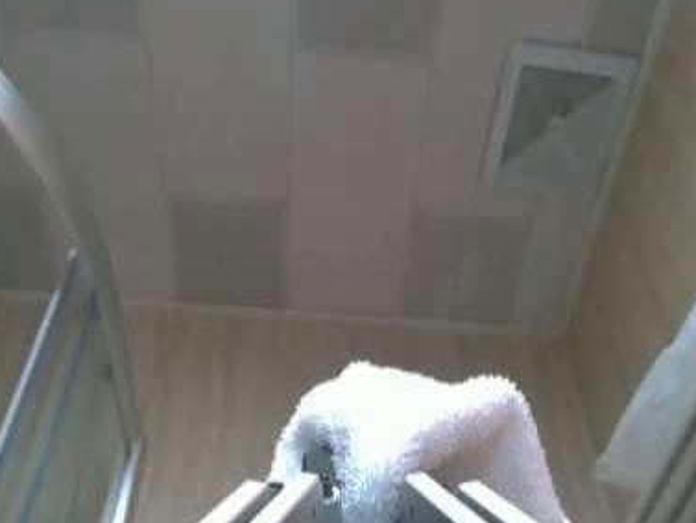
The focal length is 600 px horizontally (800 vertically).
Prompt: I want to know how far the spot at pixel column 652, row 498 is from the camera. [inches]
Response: Around 33.2 in.

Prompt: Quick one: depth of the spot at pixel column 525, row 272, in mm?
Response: It's 1557 mm away.

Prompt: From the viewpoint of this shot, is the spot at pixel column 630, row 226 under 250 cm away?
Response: yes

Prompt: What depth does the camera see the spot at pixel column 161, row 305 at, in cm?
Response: Around 159.5 cm.

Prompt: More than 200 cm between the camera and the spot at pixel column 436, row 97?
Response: no

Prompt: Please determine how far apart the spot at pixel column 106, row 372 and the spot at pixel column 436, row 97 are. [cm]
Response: Roughly 81.0 cm in a straight line.

